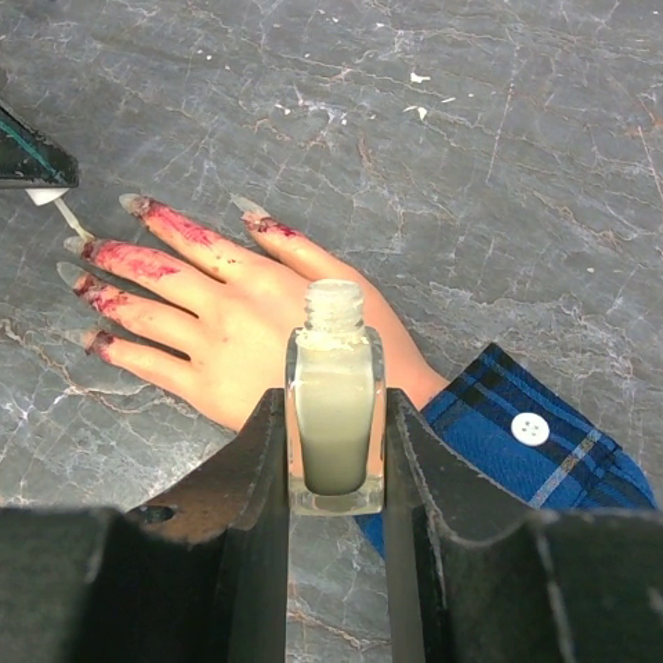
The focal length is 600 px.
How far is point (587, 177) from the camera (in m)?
0.304
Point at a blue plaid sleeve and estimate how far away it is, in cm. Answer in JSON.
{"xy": [575, 473], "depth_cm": 19.1}
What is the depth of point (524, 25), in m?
0.348
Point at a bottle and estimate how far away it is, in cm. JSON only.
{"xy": [334, 376], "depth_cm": 12.3}
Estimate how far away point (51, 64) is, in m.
0.333
